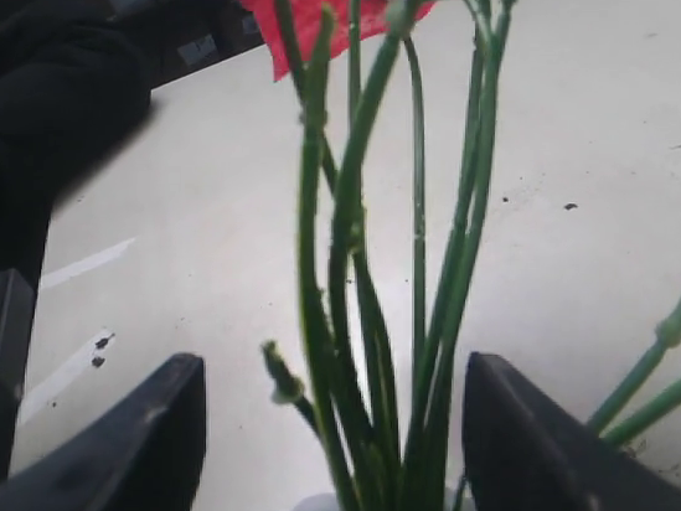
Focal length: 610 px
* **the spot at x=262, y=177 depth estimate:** 48.5 centimetres.
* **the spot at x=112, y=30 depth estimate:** 67.1 centimetres.
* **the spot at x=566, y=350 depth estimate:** 26.2 centimetres.
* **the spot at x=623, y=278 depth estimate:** 28.4 centimetres.
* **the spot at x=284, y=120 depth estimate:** 56.4 centimetres.
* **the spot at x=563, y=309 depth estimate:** 28.0 centimetres.
